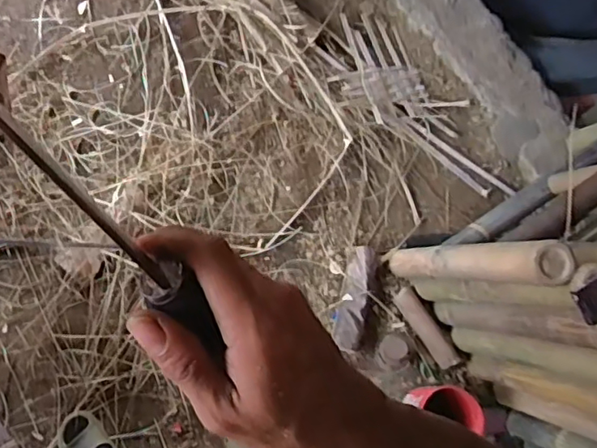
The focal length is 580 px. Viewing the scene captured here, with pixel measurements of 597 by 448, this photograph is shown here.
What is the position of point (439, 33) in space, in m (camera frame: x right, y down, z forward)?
(0.399, -0.549, 1.748)

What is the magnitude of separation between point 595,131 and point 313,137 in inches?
28.53

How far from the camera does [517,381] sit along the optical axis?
134.9 cm

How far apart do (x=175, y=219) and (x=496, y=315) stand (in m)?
0.789

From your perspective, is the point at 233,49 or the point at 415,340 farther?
the point at 233,49

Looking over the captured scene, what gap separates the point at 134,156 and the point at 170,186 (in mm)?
129

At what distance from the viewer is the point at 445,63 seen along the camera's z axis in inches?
68.48

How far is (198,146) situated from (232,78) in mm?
254

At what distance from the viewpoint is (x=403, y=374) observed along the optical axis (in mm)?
1439

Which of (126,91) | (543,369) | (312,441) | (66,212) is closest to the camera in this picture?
(312,441)

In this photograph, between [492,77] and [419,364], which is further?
[492,77]

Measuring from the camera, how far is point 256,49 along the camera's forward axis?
166.0 cm

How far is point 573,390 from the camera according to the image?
115.7 centimetres

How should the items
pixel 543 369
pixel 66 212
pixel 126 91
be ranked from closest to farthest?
1. pixel 543 369
2. pixel 66 212
3. pixel 126 91

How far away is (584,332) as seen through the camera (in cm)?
101.6

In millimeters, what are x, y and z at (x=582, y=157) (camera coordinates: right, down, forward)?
(669, -157, 1479)

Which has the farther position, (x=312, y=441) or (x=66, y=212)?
(x=66, y=212)

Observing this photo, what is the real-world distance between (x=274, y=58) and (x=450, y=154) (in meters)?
0.560

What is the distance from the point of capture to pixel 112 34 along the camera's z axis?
164.5cm

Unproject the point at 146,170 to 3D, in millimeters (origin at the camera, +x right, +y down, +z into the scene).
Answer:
(-407, -143, 1506)

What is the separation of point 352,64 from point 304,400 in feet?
4.995

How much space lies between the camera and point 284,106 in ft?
5.393

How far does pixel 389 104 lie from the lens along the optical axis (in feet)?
5.453
